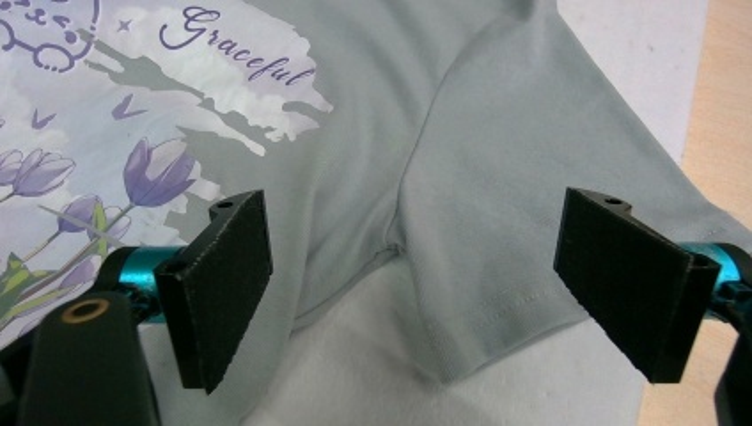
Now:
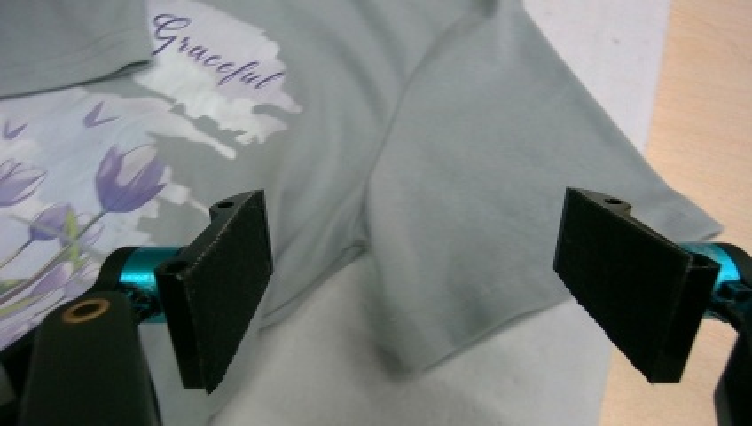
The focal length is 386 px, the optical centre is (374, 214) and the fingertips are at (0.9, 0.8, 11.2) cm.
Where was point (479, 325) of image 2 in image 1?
[514, 336]
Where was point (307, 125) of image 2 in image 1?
[338, 124]
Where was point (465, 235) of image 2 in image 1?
[499, 242]
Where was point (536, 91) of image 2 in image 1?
[570, 97]
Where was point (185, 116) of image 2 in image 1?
[214, 110]
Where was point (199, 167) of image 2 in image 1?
[229, 164]
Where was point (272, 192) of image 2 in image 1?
[304, 192]
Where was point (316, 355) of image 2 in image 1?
[346, 360]
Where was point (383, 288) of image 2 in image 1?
[420, 294]
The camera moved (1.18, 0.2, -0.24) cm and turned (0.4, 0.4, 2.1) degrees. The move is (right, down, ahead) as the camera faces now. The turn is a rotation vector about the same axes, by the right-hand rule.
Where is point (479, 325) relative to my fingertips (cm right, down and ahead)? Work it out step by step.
In image 1: (514, 336)
Lens distortion: small
Without the rotation = (514, 336) rotated by (-0.4, -0.4, -2.1) degrees = (516, 333)
Shift in x = 516 - 479 = 37 px
Pixels from centre = 516 - 374 = 142 px
Depth = (focal length * move right - pixels from centre * move ahead) / shift = (386 * 1.18 - 142 * (-0.24)) / 37 = (455.48 - (-34.08)) / 37 = 489.56 / 37 = 13.2 cm
Right of the camera = (x - centre x) * depth / focal length = (479 - 374) * 13.2 / 386 = 3.6 cm
Down from the camera = (y - centre y) * depth / focal length = (325 - 214) * 13.2 / 386 = 3.8 cm
From the fingertips = (right, down, depth) - fingertips = (3.6, 3.8, 13.2) - (0.9, 0.8, 11.2) = (2.7, 3.0, 2.0) cm
If I closed now, would that point be between the fingertips? no
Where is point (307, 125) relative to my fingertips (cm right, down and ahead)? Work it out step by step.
In image 1: (338, 124)
Lens distortion: small
Without the rotation = (338, 124) rotated by (-0.4, -0.4, -2.1) degrees = (332, 128)
Shift in x = 332 - 307 = 25 px
Pixels from centre = 332 - 374 = -42 px
Depth = (focal length * move right - pixels from centre * move ahead) / shift = (386 * 1.18 - (-42) * (-0.24)) / 25 = (455.48 - 10.08) / 25 = 445.4 / 25 = 17.8 cm
Right of the camera = (x - centre x) * depth / focal length = (307 - 374) * 17.8 / 386 = -3.1 cm
Down from the camera = (y - centre y) * depth / focal length = (125 - 214) * 17.8 / 386 = -4.1 cm
From the fingertips = (right, down, depth) - fingertips = (-3.1, -4.1, 17.8) - (0.9, 0.8, 11.2) = (-4.0, -4.9, 6.6) cm
If I closed now, would that point be between the fingertips? no
